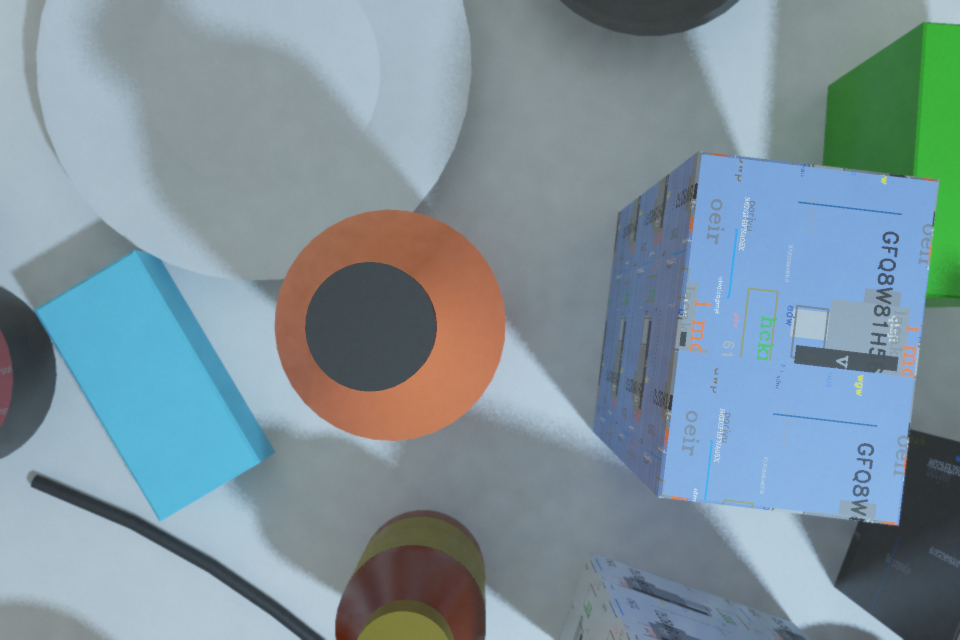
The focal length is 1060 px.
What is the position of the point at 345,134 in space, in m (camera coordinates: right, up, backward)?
(-0.053, 0.074, -0.419)

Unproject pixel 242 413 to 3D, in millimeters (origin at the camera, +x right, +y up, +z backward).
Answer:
(-92, -36, -407)

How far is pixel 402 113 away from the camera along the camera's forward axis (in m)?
0.413

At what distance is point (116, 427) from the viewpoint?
1.285 feet

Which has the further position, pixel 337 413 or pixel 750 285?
pixel 337 413

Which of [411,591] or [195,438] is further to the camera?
[195,438]

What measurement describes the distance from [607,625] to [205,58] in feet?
0.866

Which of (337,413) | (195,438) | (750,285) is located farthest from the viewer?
(195,438)

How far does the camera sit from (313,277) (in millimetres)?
280

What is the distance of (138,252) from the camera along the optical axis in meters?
0.396

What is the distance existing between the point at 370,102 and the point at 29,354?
0.163 metres

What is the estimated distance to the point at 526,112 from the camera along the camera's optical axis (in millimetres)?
423

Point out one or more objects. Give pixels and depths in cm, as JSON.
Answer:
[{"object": "box", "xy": [768, 335], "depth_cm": 26.7}, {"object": "block", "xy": [154, 381], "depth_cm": 39.2}]

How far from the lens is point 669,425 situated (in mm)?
267

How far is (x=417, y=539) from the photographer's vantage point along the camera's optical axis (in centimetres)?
36.6

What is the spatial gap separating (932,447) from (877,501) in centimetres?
13.3

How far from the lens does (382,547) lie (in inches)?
14.35

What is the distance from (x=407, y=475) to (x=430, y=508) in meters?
0.016
